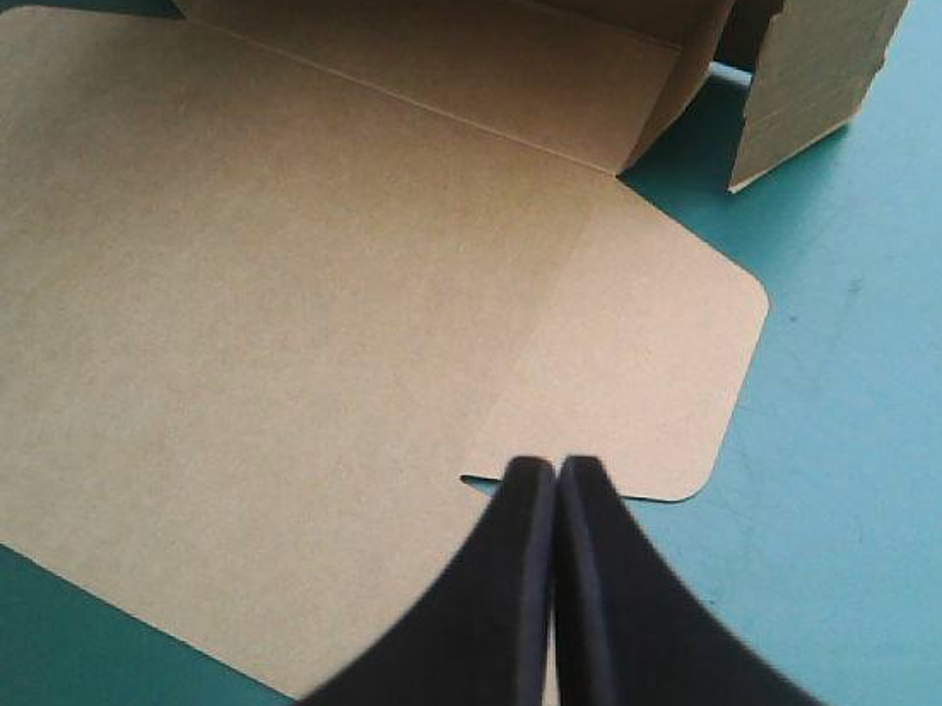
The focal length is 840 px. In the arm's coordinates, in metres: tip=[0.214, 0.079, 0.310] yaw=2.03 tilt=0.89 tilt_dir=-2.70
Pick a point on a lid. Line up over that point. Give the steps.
Lid: pixel (308, 265)
Where the gripper would land: (523, 689)
Gap right in the picture: about -0.111 m
Gap up in the picture: about 0.186 m
Picture right, in the arm's axes = (cos(yaw), sin(yaw)) = (cos(2.03), sin(2.03)) = (-0.443, 0.896)
Picture up, in the arm's axes = (-sin(yaw), cos(yaw)) = (-0.896, -0.443)
Move = gap right * picture right + gap up * picture up = -0.111 * (-0.443, 0.896) + 0.186 * (-0.896, -0.443) = (-0.117, -0.182) m
Target = tip + move = (0.214, 0.079) + (-0.117, -0.182) = (0.097, -0.103) m
Distance to move = sqrt((-0.117)^2 + (-0.182)^2) = 0.216 m
Lined up before the move (within 0.02 m)? 0.216 >= 0.02, so no
